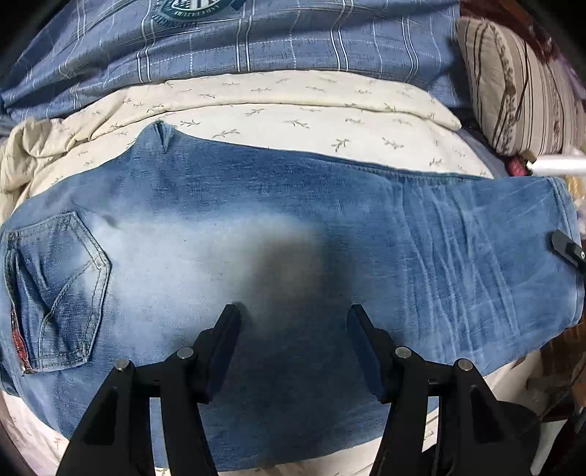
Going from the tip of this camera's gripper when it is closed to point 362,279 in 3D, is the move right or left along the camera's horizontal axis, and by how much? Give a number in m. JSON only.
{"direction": "right", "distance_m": 0.043}

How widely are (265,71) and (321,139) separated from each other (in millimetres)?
194

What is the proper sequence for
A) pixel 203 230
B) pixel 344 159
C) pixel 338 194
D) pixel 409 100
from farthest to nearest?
pixel 409 100, pixel 344 159, pixel 338 194, pixel 203 230

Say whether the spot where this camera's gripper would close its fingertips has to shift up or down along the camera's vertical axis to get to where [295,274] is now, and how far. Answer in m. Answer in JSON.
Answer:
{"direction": "up", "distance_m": 0.022}

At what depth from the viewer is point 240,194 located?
14.3 centimetres

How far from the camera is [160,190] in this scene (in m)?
0.132

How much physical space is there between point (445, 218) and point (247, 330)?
180 millimetres

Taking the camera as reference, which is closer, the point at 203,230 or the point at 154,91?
the point at 203,230

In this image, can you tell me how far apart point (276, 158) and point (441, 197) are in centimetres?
15.2

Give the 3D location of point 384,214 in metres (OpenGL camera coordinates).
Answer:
(0.067, 0.027, -0.154)

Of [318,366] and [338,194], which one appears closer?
[318,366]

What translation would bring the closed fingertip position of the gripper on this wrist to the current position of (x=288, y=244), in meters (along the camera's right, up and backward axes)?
(-0.002, 0.039, -0.003)

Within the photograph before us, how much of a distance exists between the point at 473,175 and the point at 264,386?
335mm

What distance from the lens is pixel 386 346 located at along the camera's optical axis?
77mm

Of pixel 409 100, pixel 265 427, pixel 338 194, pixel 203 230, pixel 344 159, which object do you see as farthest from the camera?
pixel 409 100

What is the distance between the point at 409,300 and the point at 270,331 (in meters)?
0.089

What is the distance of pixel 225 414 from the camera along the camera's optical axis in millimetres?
90

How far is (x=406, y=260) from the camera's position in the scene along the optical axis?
0.463ft

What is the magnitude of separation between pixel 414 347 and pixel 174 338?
5.51 inches

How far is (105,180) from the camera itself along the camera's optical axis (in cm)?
12.3

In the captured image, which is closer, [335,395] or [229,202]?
[335,395]

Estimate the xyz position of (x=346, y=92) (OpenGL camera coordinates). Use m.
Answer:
(0.075, 0.220, -0.247)

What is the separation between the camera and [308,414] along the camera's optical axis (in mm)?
94

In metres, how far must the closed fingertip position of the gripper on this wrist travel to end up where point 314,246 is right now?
0.041

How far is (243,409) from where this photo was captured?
3.63 inches

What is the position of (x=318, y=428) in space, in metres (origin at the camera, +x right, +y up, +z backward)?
(0.014, -0.093, -0.091)

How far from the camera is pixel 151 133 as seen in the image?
0.419 feet
